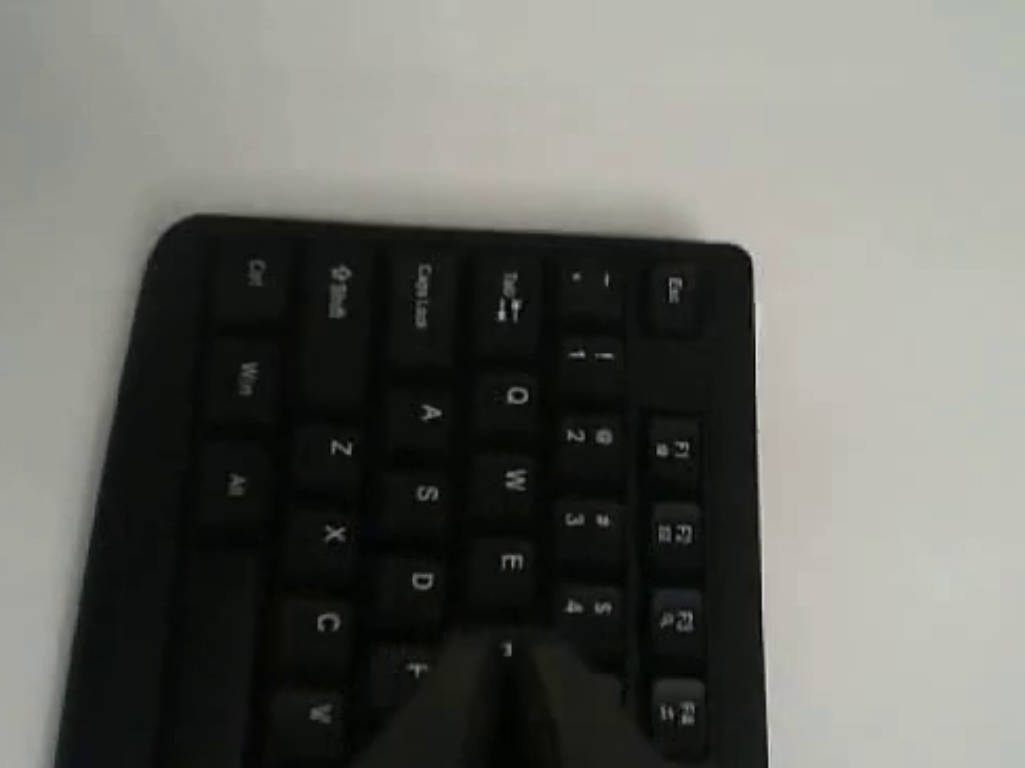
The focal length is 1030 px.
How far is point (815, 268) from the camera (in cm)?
26.1
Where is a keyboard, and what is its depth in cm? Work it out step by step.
Location: (394, 436)
Opposite edges: (81, 602), (758, 602)
Span in the image = 758 - 81 = 677 px
Actual span ≈ 14.2 cm
Distance from the camera = focal length * actual span / span in the image = 1030 * 14.2 / 677 = 21.6 cm
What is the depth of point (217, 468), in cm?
21.9
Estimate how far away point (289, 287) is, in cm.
23.1
